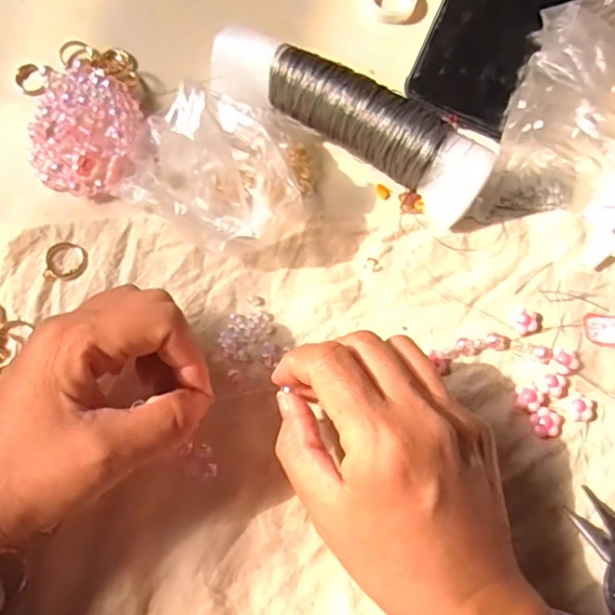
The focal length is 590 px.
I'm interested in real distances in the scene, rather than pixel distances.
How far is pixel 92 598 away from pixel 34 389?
116mm

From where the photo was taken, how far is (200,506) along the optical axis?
0.30 m

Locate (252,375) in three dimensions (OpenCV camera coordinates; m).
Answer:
(-0.030, 0.037, 0.321)

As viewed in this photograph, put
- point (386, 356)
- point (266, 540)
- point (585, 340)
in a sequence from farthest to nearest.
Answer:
1. point (585, 340)
2. point (266, 540)
3. point (386, 356)

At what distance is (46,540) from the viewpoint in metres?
0.29

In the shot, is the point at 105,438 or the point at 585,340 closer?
the point at 105,438

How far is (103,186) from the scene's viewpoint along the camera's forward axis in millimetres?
351

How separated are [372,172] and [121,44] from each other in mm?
191

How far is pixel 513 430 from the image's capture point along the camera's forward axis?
316mm

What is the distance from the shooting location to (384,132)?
333 mm

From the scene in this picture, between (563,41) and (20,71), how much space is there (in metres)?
0.32

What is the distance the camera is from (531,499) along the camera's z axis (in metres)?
0.30

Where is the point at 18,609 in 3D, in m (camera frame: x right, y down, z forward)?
(-0.137, 0.143, 0.280)

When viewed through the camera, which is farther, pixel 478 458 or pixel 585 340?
pixel 585 340

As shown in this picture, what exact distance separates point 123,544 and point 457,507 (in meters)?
0.16

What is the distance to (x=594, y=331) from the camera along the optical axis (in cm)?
33.4

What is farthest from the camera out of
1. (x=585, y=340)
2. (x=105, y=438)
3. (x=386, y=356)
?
(x=585, y=340)

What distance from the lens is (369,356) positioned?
25.7cm

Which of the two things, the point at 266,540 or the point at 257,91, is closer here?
the point at 266,540

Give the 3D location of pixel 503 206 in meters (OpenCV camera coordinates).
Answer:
(0.120, -0.062, 0.362)

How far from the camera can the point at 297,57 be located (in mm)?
346

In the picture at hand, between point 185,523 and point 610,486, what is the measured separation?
22.1 cm

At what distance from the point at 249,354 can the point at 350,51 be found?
0.728 feet
